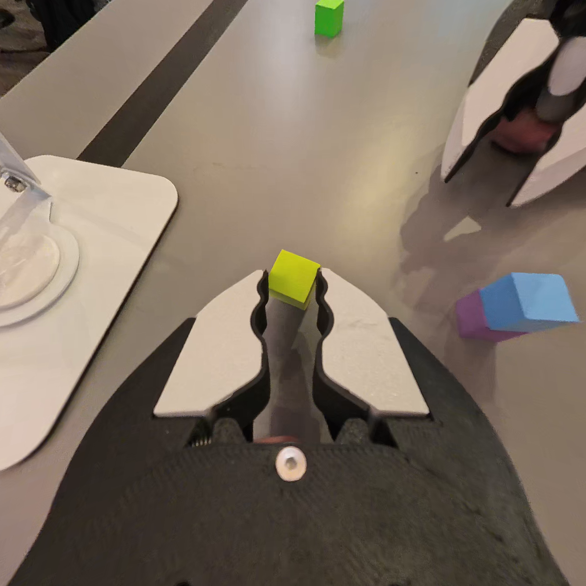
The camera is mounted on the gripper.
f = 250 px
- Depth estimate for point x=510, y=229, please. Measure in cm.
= 19.7
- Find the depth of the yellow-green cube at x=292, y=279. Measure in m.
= 0.140
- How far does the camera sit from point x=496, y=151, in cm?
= 22.9
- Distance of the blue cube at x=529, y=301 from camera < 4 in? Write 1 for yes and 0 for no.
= 0
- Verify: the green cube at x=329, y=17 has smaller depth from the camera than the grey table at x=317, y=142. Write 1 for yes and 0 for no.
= 0
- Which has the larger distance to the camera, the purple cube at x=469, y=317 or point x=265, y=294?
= purple cube at x=469, y=317
